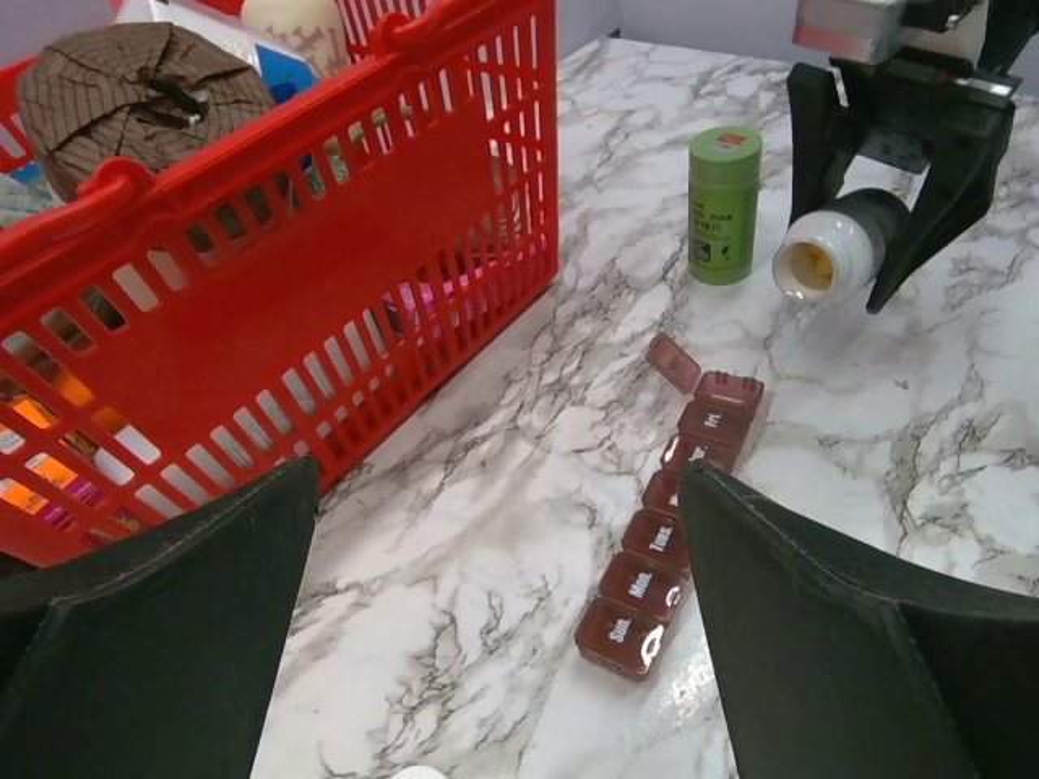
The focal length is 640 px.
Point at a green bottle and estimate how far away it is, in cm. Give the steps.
Pixel: (723, 203)
Endpoints: (725, 127), (725, 284)
Span in the image = 284 − 127 = 157 px
Physical span ≈ 11.5 cm
Depth = focal length × physical span ÷ span in the image = 640 × 11.5 ÷ 157 = 46.9 cm
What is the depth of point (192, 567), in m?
0.095
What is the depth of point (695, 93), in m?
0.731
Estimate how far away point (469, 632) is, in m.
0.348
